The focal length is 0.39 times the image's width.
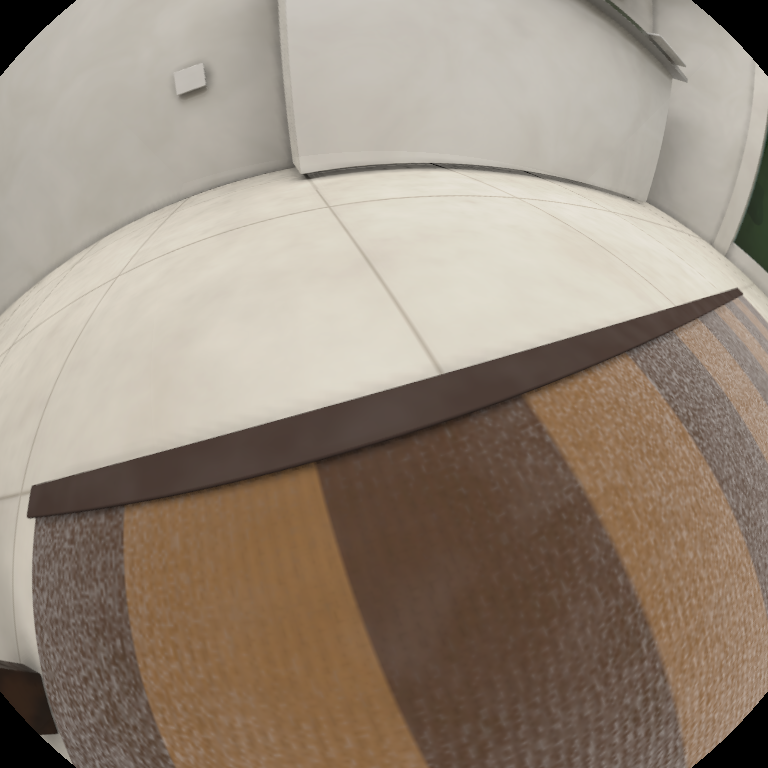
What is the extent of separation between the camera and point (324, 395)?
0.200m

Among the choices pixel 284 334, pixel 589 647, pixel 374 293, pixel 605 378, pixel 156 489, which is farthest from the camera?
pixel 374 293

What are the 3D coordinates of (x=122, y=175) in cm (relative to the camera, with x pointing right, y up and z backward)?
(-100.1, 79.8, -60.7)

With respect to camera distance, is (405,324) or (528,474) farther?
(405,324)

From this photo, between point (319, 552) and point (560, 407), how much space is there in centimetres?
15.6

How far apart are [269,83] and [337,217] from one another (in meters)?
0.874

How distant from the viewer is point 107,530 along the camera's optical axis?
0.347ft

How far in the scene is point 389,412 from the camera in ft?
0.508

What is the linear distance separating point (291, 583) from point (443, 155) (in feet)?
3.464

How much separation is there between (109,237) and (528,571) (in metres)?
1.438

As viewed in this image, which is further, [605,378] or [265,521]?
[605,378]

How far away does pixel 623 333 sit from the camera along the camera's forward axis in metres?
0.199

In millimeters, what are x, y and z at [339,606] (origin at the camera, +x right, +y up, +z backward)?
(-19, -93, -98)

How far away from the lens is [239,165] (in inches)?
32.08

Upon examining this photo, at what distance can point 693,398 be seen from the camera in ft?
0.517

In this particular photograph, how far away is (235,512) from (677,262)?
96.4 cm

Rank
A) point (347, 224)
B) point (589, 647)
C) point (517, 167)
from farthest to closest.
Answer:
point (517, 167)
point (347, 224)
point (589, 647)

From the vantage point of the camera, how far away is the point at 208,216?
54.3 centimetres

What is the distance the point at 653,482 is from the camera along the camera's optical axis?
121 millimetres

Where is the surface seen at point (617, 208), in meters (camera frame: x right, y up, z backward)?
(0.875, 0.657, -0.726)

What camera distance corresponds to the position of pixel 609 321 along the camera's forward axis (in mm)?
257

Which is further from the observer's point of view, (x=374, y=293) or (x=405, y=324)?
(x=374, y=293)

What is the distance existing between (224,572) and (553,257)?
48.1 cm
